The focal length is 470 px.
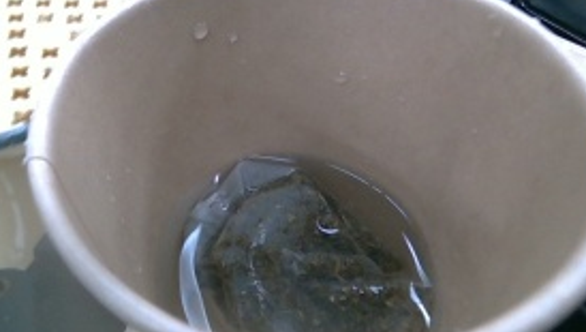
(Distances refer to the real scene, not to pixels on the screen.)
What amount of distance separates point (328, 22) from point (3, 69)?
0.363 ft

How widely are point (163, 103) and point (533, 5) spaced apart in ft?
3.113

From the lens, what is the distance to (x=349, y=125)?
0.126 metres

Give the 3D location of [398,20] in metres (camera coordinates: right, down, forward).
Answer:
(0.021, -0.030, 0.097)

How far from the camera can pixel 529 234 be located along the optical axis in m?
0.081

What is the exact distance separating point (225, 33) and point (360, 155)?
0.174 ft

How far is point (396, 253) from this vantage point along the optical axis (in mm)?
128

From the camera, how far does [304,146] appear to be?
137mm

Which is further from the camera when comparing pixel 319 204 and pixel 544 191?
pixel 319 204

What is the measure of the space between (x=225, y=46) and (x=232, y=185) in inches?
1.84

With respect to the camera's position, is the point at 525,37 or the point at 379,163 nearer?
the point at 525,37

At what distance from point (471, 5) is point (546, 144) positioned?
2.8cm

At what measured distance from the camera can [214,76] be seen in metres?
0.106

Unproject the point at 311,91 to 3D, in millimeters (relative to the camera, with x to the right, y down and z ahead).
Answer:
(4, -19, 120)

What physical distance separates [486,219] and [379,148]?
0.120 feet

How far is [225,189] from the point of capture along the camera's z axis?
135 mm

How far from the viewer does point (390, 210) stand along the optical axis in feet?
0.432

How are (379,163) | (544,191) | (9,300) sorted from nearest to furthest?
(9,300), (544,191), (379,163)

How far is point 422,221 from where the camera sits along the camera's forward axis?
0.398ft

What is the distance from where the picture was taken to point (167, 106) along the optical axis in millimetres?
99

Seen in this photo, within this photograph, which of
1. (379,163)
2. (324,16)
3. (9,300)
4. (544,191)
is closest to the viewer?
(9,300)

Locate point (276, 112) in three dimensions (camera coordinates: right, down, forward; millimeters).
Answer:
(-5, -14, 126)
